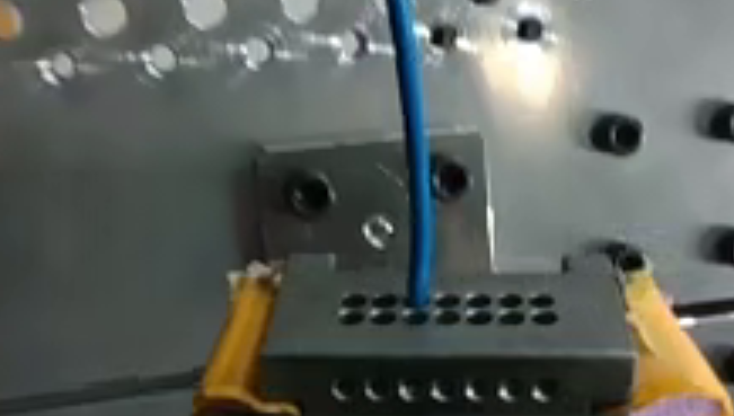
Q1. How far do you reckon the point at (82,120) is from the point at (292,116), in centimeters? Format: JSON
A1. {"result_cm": 4}

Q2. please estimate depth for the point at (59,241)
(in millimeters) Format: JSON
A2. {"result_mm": 217}

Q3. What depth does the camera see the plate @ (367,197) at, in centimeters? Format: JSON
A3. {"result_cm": 22}

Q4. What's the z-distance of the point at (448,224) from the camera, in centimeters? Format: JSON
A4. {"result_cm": 22}

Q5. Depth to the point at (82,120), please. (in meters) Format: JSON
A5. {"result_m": 0.21}

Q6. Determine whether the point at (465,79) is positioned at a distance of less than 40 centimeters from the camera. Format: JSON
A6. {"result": true}

